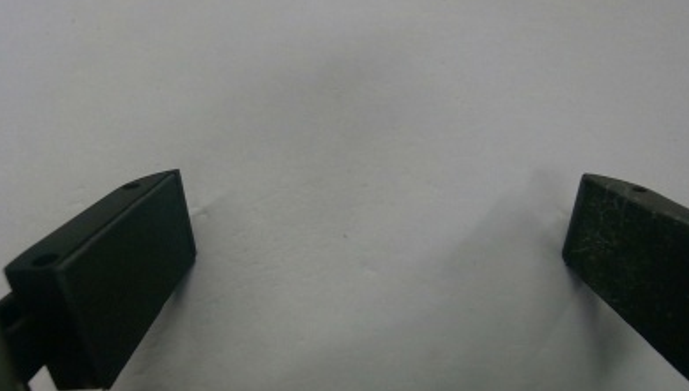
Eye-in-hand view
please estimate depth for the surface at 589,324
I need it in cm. 12.4cm
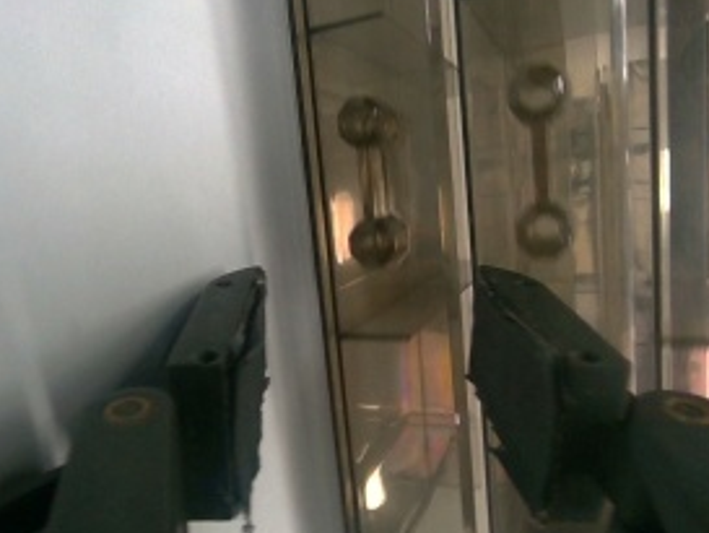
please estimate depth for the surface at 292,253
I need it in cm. 12.5cm
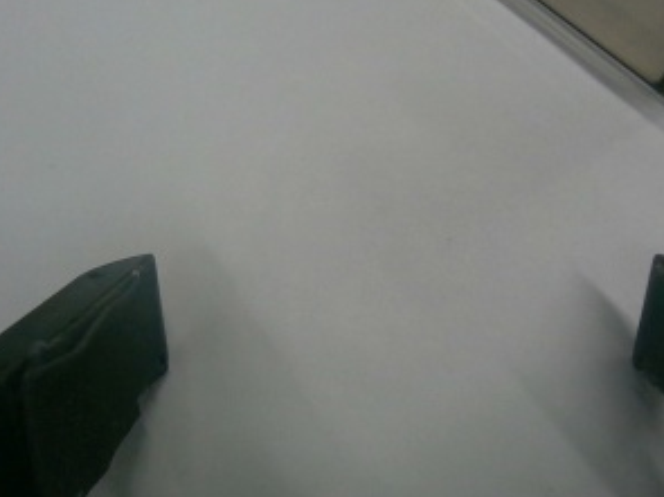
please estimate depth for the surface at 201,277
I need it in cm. 11.2cm
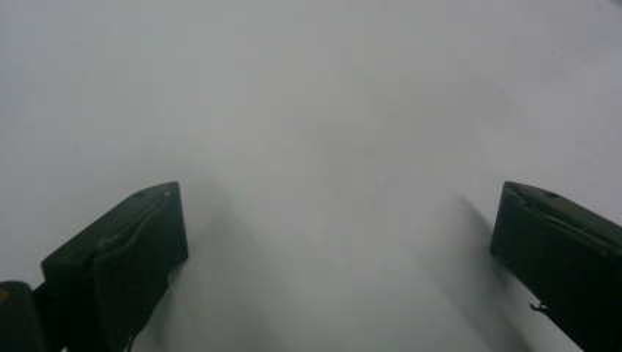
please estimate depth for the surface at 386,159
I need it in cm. 11.5cm
